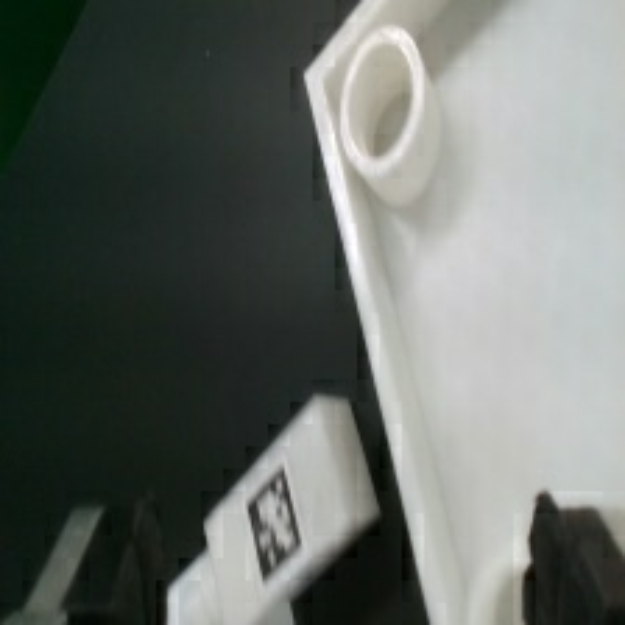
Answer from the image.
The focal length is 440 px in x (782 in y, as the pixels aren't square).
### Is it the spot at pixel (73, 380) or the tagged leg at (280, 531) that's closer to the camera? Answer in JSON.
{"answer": "tagged leg at (280, 531)"}

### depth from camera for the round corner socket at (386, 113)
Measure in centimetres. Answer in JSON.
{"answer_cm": 18.9}

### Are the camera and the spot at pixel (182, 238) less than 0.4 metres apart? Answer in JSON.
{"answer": true}

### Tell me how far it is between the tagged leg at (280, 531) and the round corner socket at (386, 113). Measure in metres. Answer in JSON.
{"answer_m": 0.107}

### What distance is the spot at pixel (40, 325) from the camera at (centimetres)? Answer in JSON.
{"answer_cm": 32.4}

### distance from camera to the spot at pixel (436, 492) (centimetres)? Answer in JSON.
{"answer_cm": 16.4}

